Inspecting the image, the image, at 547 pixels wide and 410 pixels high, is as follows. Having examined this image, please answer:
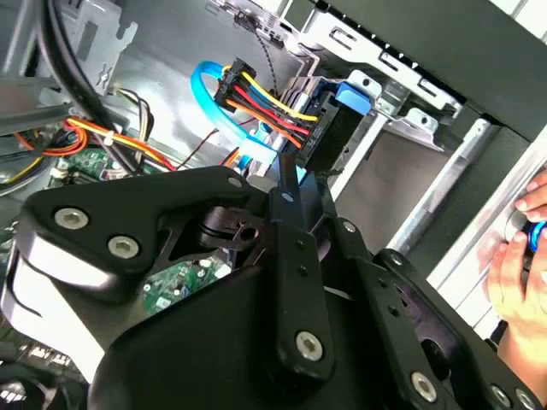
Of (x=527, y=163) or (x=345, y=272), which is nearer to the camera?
(x=345, y=272)

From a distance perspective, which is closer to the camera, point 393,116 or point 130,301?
point 130,301

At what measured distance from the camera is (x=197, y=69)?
0.173 meters

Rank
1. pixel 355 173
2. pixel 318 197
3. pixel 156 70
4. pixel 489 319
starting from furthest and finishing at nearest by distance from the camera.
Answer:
pixel 489 319 > pixel 355 173 > pixel 156 70 > pixel 318 197

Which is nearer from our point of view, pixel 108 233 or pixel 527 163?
pixel 108 233

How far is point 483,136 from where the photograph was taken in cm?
16.3

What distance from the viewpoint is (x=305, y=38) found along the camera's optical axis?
0.157 m

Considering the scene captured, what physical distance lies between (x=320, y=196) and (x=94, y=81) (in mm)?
202

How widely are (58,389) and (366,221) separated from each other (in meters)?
0.334

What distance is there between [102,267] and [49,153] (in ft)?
0.832

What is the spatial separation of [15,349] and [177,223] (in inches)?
14.94

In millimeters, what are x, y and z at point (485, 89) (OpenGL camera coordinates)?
(96, 51, -151)

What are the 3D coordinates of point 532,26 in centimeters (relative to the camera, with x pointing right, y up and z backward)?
(23.8, 16.2, -30.7)

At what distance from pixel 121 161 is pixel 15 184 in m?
0.135

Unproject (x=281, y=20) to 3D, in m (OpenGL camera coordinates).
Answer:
(0.004, 0.077, -0.142)

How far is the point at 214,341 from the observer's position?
65mm

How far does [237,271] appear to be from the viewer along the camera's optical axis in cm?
8.6

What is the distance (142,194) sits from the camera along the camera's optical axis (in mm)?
86

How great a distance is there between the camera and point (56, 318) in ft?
0.229

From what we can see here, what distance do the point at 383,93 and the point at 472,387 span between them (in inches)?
5.26

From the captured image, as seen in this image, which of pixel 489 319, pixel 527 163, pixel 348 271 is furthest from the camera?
pixel 489 319

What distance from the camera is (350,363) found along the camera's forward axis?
0.238ft

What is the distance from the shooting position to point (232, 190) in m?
0.107
